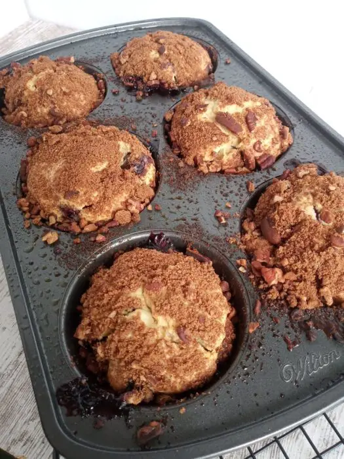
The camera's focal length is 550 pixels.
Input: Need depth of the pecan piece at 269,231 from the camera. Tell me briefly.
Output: Estimated at 31.4 centimetres.
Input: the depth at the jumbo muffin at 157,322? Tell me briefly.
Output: Close to 28.0 centimetres.
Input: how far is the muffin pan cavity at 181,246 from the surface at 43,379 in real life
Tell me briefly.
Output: About 10.9 centimetres, straight-line.
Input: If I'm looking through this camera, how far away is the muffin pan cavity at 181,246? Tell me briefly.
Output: I'd estimate 32.5 centimetres.
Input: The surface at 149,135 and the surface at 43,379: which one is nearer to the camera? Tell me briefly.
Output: The surface at 43,379 is in front.
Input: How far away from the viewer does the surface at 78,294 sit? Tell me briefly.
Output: Roughly 30.6 centimetres from the viewpoint.
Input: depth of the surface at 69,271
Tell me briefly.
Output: It's 30.3 centimetres away.
